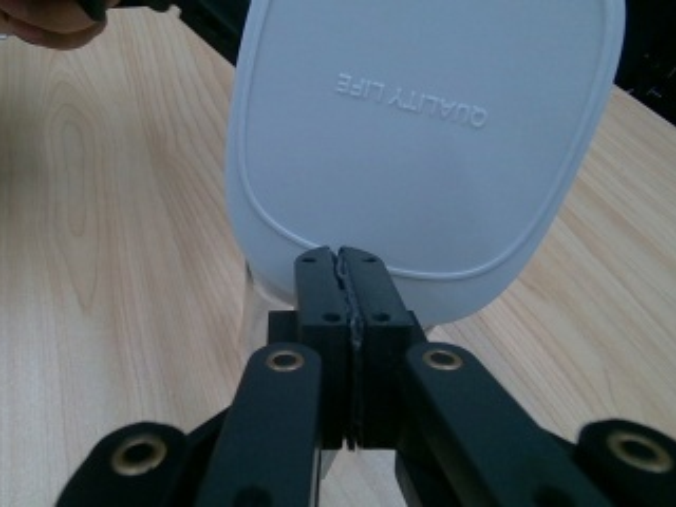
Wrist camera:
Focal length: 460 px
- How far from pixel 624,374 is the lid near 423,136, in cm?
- approximately 21.2 cm
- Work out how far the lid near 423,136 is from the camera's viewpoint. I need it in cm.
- approximately 9.7 cm
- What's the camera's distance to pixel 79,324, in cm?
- approximately 20.3 cm
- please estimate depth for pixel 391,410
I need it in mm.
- approximately 81 mm
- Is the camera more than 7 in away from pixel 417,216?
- no
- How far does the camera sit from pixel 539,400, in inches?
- approximately 8.9 in
